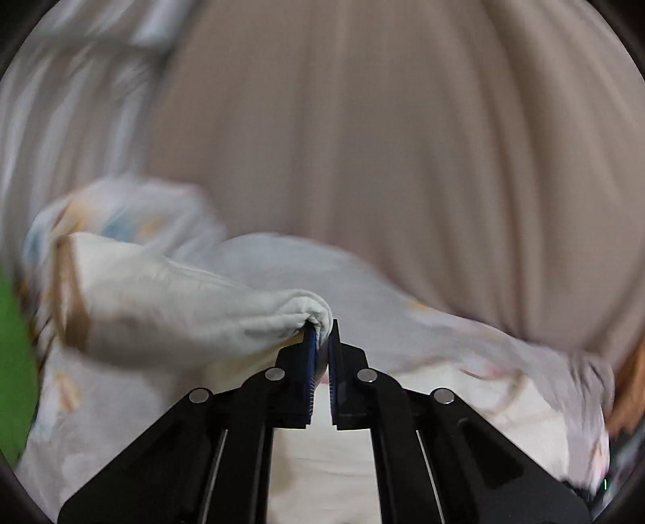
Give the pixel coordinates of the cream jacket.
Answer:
(181, 310)

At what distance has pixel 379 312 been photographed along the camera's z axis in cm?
44.3

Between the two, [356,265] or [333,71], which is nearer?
[333,71]

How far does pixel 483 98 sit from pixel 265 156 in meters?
0.394

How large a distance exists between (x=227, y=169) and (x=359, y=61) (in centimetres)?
31.7

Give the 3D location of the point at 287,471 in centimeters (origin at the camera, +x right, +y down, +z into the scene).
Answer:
(-3.7, 23.6, 20.8)

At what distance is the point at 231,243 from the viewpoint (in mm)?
472

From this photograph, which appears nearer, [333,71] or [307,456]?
[307,456]

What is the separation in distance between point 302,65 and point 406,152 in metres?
0.230

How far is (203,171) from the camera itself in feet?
1.473

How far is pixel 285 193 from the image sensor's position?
456 millimetres

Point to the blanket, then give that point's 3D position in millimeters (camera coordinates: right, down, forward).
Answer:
(463, 355), at (282, 180, 408)

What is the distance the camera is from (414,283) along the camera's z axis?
484 mm

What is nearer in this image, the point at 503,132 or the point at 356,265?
the point at 503,132

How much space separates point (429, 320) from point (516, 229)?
0.841 ft

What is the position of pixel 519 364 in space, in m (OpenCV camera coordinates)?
(0.465, 0.236, 0.407)

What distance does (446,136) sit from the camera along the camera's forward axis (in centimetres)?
32.1

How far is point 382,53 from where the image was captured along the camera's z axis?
10.88 inches

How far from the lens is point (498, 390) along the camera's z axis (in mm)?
349
